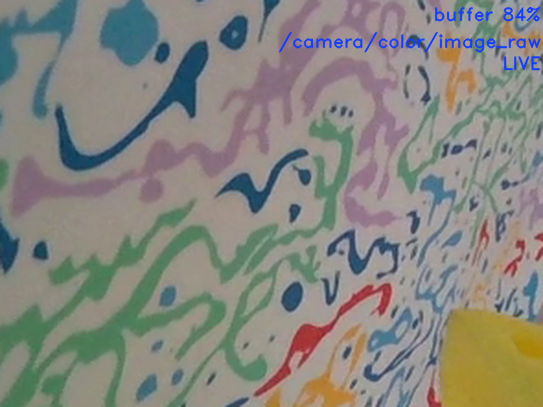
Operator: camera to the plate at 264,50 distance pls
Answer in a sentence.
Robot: Measured from the camera, the plate at 264,50 is 82 mm away.
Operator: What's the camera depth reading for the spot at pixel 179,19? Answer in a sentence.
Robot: The spot at pixel 179,19 sits 67 mm from the camera.
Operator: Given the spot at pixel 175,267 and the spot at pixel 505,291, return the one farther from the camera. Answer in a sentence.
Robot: For the spot at pixel 175,267 versus the spot at pixel 505,291, the deeper object is the spot at pixel 505,291.
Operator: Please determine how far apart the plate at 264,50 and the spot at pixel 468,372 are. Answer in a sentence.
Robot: The spot at pixel 468,372 lies at a distance from the plate at 264,50 of about 45 mm.
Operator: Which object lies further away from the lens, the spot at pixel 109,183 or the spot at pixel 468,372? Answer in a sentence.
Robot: For the spot at pixel 109,183 versus the spot at pixel 468,372, the deeper object is the spot at pixel 468,372.
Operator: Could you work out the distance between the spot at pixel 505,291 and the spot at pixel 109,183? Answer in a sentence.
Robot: The estimated distance from the spot at pixel 109,183 to the spot at pixel 505,291 is 176 mm.
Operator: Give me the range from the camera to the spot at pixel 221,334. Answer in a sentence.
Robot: The camera's distance to the spot at pixel 221,334 comes out to 93 mm.
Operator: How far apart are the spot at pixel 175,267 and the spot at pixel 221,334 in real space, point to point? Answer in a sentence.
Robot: Measured in 3D, the distance from the spot at pixel 175,267 to the spot at pixel 221,334 is 17 mm.
